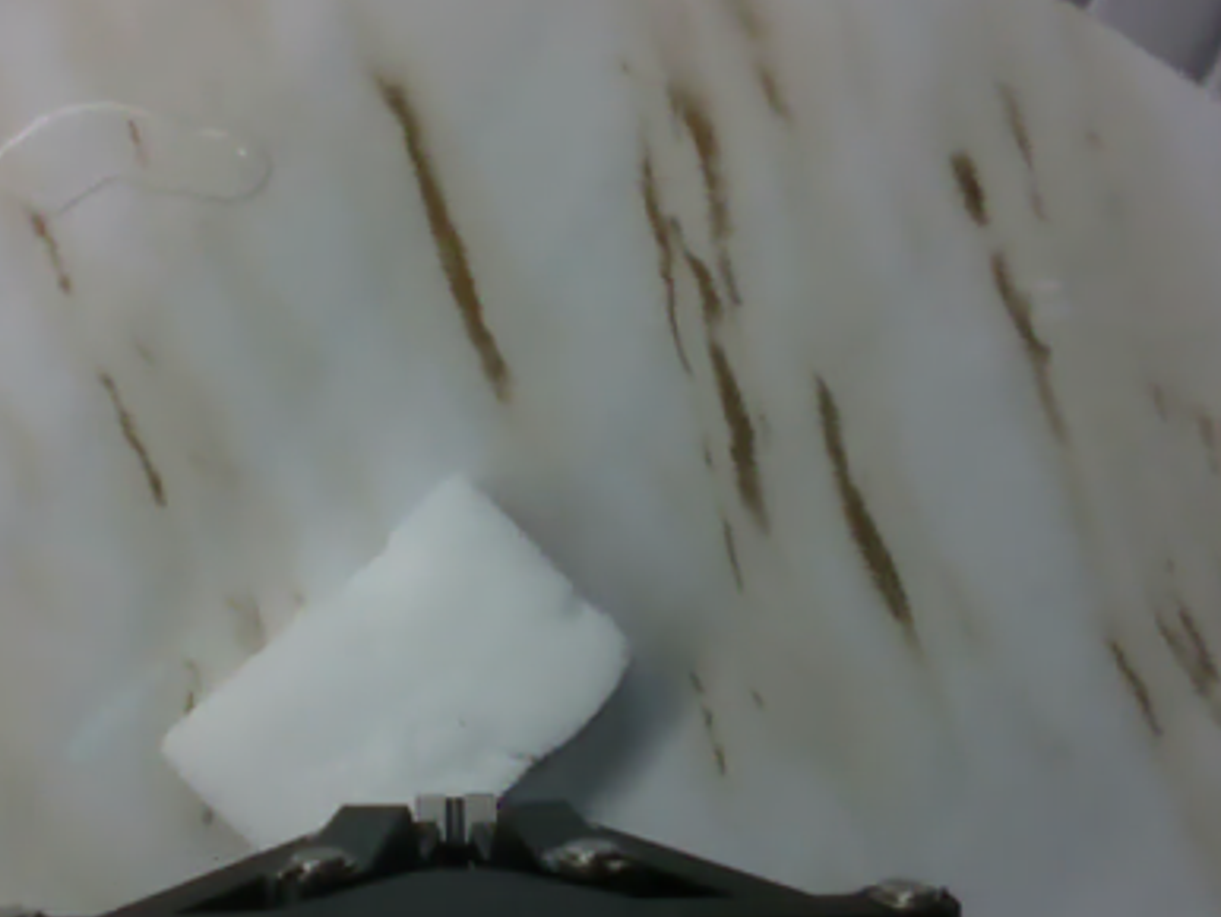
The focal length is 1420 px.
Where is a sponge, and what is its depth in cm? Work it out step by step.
Pixel: (431, 675)
Edges: (252, 840), (552, 567)
Size in the image = sqrt((552 - 252)^2 + (840 - 567)^2) = 406 px
Actual size: about 9.7 cm
Distance = focal length * actual size / size in the image = 1420 * 9.7 / 406 = 33.9 cm
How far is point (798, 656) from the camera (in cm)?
37.9
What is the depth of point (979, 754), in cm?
38.2
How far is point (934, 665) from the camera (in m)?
0.382
